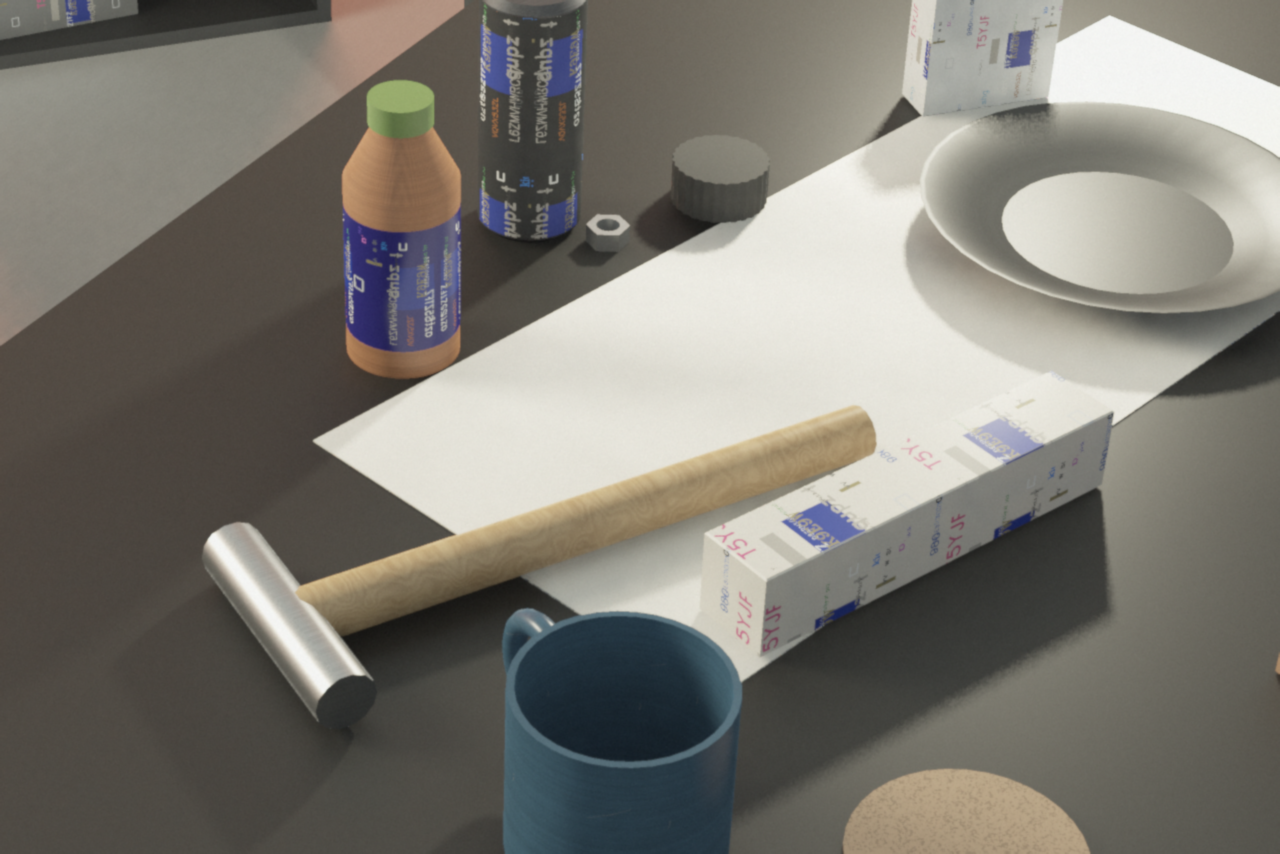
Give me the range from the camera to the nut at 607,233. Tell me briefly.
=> 1.37 meters or so.
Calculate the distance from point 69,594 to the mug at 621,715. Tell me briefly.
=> Straight line: 0.25 meters.
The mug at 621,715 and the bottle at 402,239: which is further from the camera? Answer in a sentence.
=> The farther one is the bottle.
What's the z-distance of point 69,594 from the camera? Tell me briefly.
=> Around 1.14 meters.
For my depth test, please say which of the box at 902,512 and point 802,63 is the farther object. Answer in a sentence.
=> It's point 802,63.
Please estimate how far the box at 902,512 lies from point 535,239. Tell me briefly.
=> Around 0.31 meters, point to point.
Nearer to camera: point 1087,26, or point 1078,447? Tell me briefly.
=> point 1078,447
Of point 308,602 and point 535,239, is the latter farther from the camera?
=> yep
